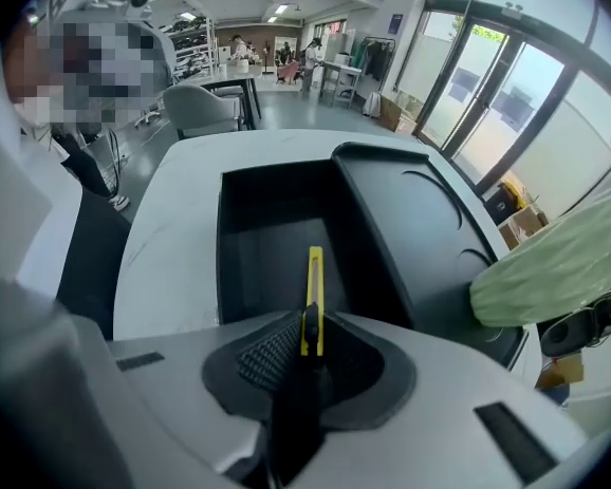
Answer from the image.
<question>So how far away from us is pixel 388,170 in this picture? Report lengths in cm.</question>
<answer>14.2 cm</answer>
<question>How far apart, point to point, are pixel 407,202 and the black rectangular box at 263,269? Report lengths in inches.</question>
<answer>5.8 in</answer>
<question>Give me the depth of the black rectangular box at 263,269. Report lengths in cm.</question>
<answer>15.2 cm</answer>
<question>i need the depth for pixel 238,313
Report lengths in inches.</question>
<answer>4.6 in</answer>
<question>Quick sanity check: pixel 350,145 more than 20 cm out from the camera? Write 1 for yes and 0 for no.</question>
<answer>0</answer>
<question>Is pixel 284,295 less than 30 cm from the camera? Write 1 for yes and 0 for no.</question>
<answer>1</answer>
